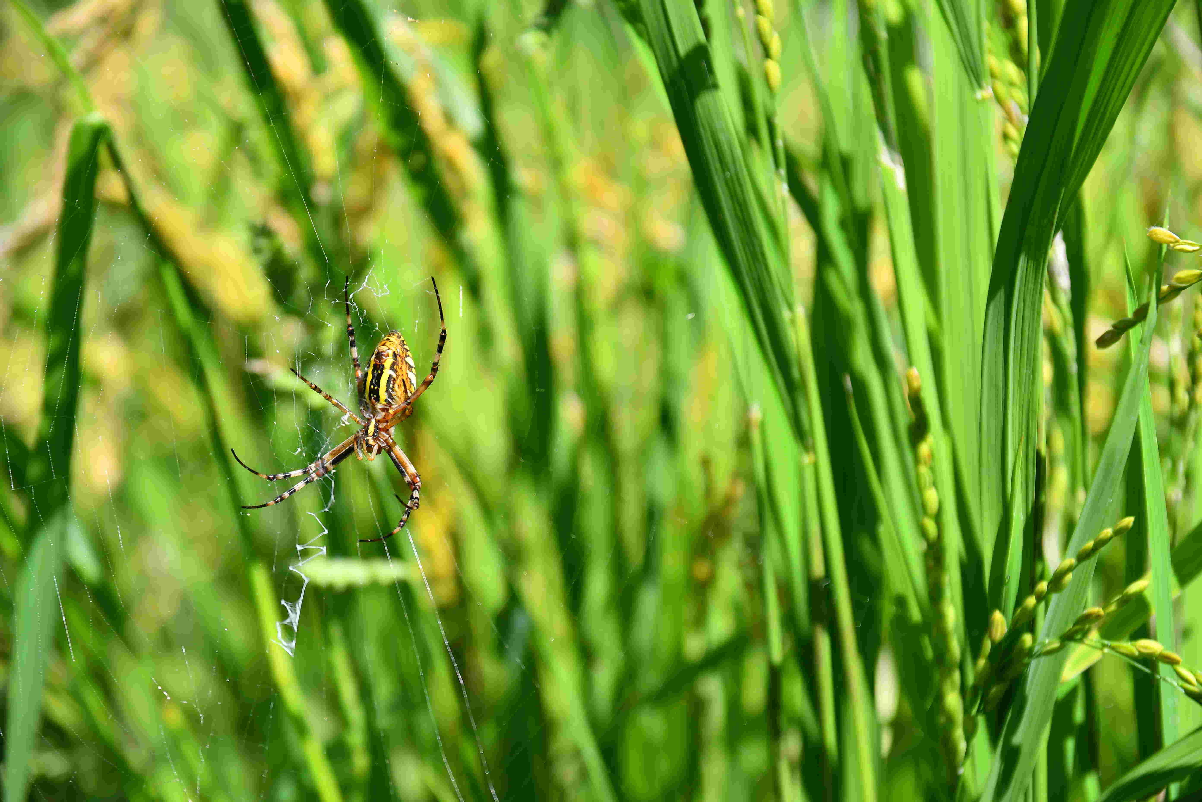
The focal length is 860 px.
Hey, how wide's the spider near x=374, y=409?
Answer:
Approximately 1.1 in
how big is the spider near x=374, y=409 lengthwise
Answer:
Approximately 1.8 in
